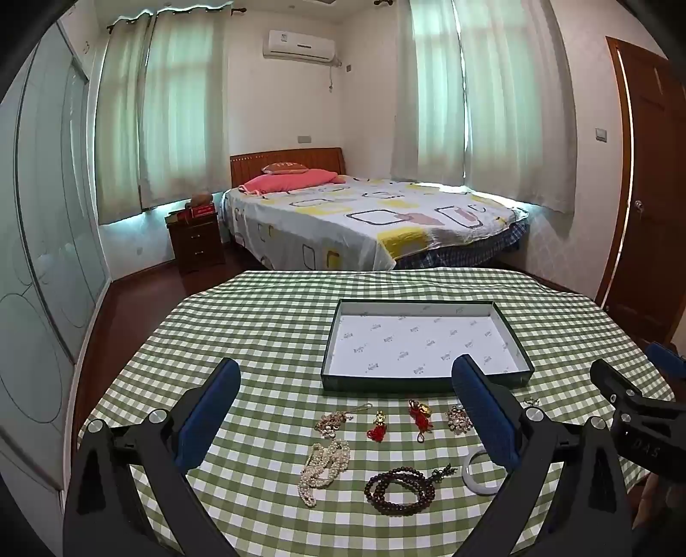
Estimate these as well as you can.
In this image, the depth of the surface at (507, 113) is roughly 128.1 cm.
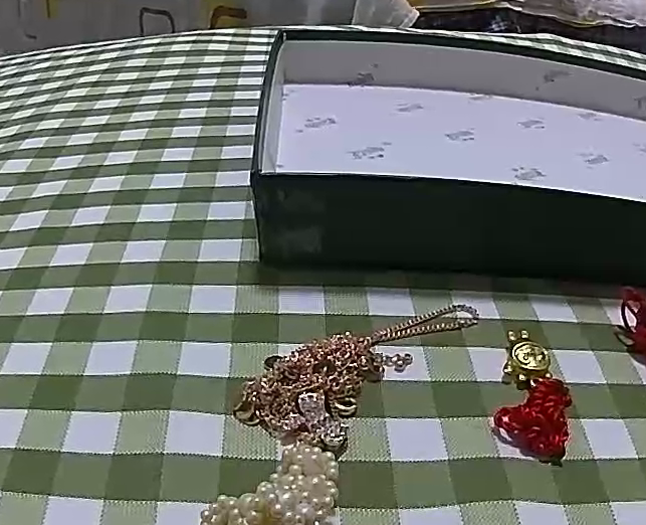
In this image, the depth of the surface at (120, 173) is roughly 28.1 cm.
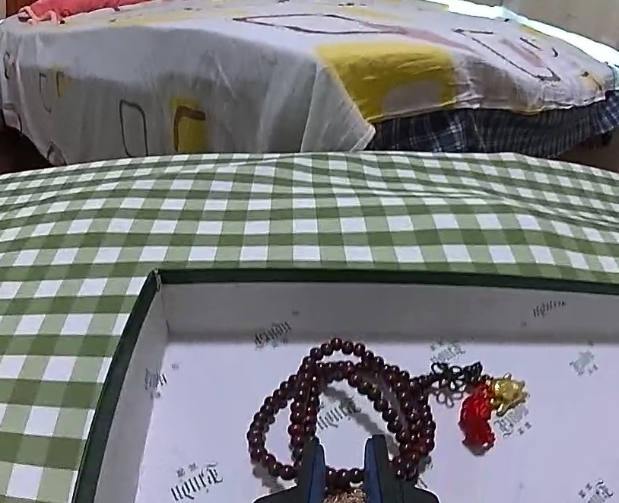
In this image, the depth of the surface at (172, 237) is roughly 27.3 cm.
